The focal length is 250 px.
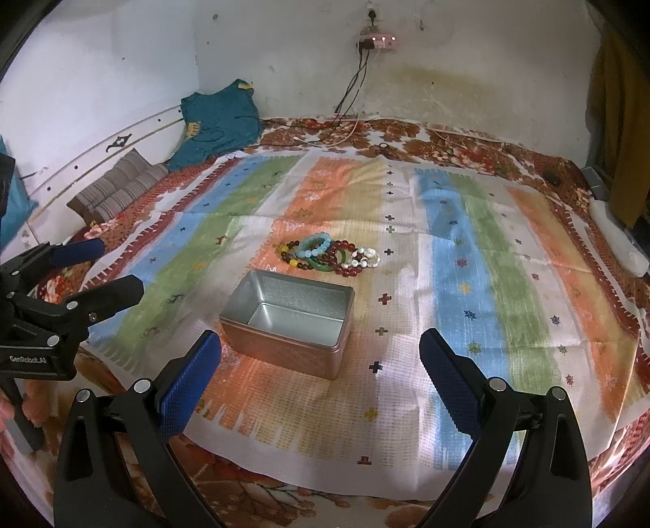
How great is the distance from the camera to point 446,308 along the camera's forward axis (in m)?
0.34

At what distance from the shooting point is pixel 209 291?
14.79 inches

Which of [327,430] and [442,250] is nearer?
[327,430]

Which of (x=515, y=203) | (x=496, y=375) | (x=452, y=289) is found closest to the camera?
(x=496, y=375)

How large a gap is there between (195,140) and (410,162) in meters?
0.88

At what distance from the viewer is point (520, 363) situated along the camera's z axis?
0.26 meters

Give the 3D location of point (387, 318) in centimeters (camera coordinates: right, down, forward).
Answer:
(8.7, 7.2, 33.1)

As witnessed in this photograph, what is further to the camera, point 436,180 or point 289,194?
point 436,180

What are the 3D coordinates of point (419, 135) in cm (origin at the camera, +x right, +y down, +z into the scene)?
(39.3, -54.0, 88.2)

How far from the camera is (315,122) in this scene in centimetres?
103.6

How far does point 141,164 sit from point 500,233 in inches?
48.59

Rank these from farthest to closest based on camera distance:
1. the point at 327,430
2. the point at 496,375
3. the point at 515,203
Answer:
the point at 515,203 > the point at 496,375 > the point at 327,430

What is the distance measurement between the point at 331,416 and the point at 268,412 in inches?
2.70

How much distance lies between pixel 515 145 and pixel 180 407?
1.34 meters

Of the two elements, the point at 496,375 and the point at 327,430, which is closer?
the point at 327,430

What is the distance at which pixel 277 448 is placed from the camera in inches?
7.85

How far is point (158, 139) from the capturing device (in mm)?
884

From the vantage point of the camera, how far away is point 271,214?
0.54 meters

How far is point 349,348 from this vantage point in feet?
1.01

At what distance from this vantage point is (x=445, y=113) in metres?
0.87

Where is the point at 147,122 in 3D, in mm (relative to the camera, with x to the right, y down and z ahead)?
(-829, -671, 803)

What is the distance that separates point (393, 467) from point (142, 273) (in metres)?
0.53

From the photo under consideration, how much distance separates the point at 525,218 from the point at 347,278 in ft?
1.88
